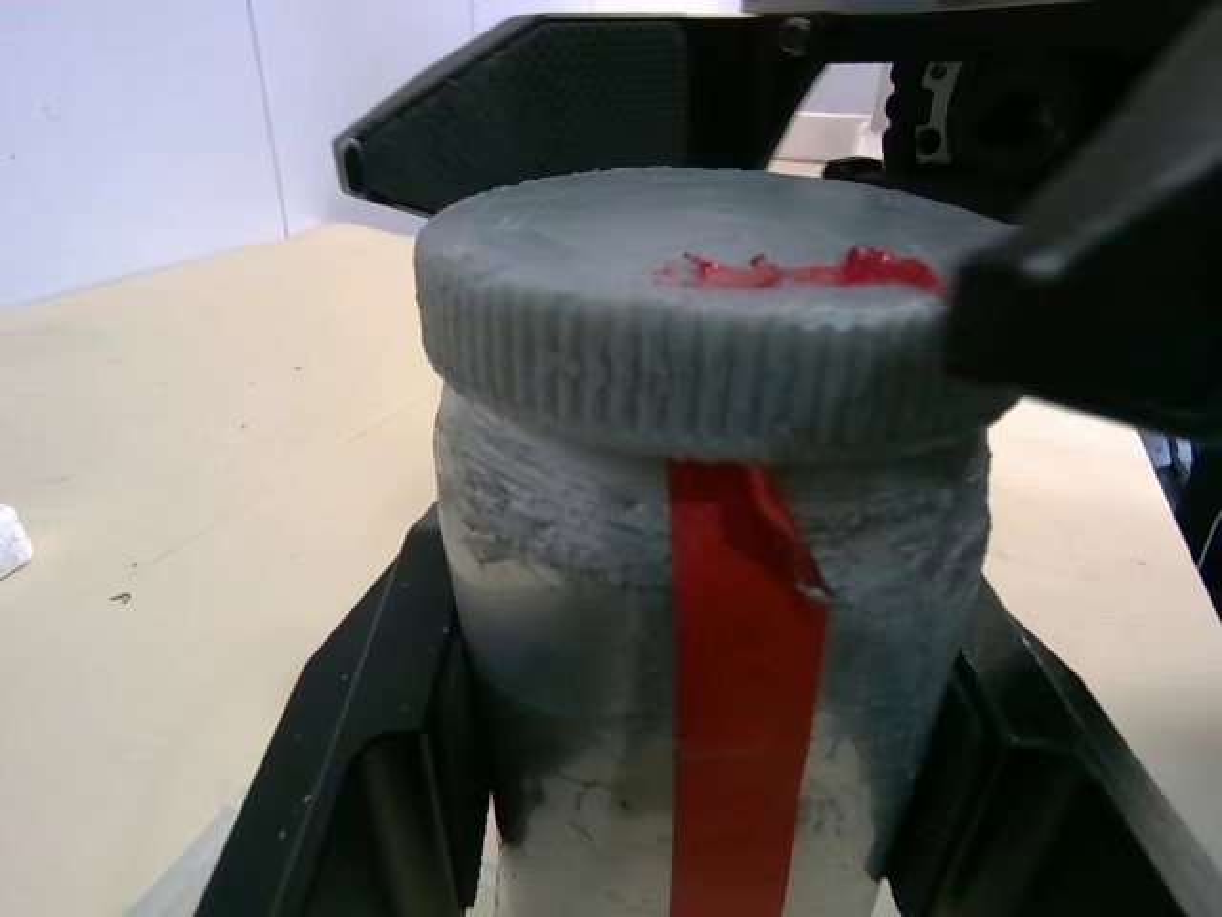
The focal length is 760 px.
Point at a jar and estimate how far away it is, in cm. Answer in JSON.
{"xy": [881, 472], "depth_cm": 5.4}
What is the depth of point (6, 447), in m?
0.365
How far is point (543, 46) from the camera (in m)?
0.077
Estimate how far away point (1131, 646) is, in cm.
26.2
